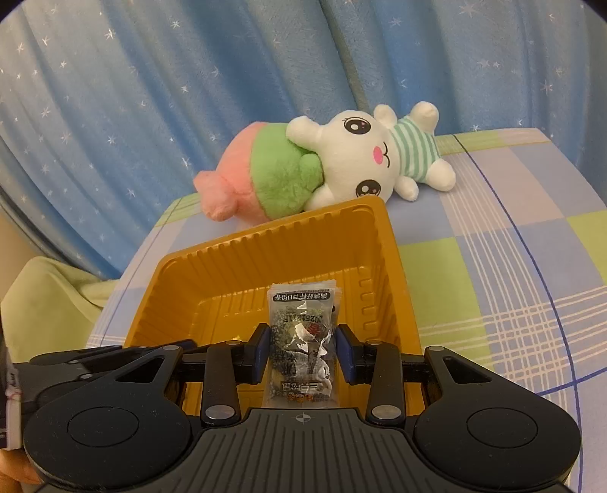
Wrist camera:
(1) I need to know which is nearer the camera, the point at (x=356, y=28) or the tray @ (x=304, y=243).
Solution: the tray @ (x=304, y=243)
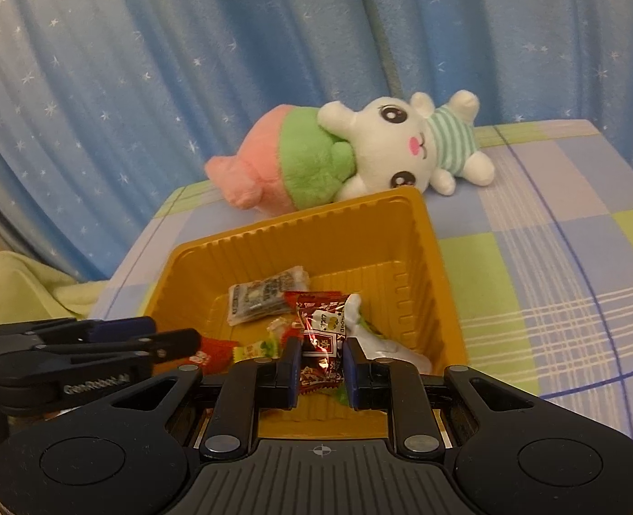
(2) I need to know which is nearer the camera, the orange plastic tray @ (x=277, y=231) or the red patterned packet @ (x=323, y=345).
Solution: the red patterned packet
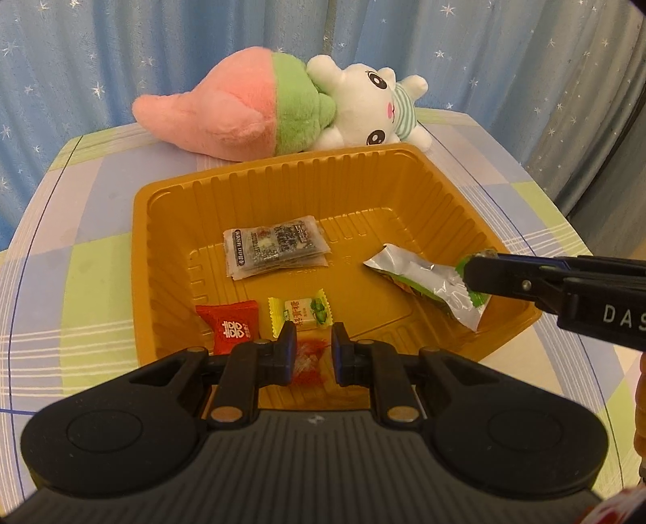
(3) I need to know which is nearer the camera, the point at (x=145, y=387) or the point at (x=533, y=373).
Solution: the point at (x=145, y=387)
